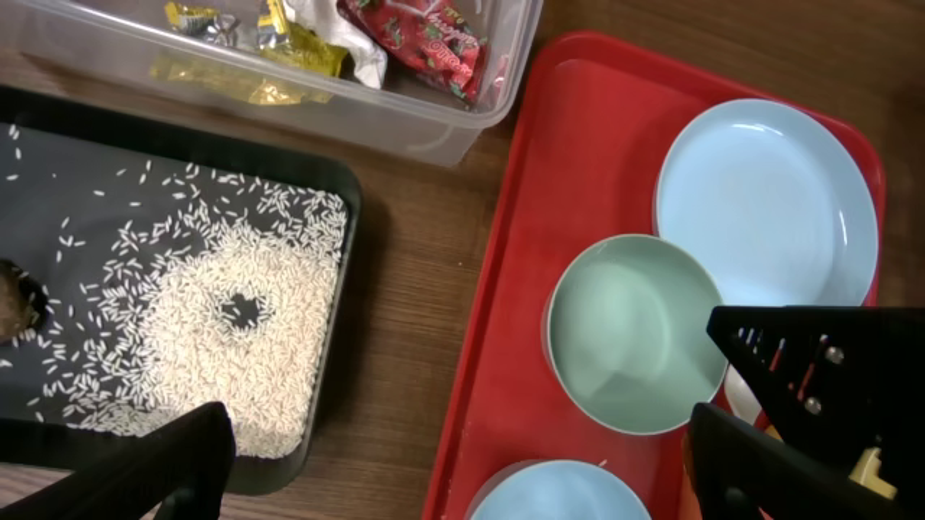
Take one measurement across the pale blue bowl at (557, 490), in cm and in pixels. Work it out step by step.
Real size ≈ 8.6 cm
Edges: (480, 490), (630, 490)
Size in pixels = 630 − 480 = 150 px
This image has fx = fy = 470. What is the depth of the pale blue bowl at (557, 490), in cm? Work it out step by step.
Depth = focal length × real size / size in pixels = 470 × 8.6 / 150 = 26.9 cm
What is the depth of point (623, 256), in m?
0.314
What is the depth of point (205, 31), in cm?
28.0
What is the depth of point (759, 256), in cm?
35.4
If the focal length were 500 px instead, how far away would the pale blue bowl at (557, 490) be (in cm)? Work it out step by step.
Depth = focal length × real size / size in pixels = 500 × 8.6 / 150 = 28.7 cm
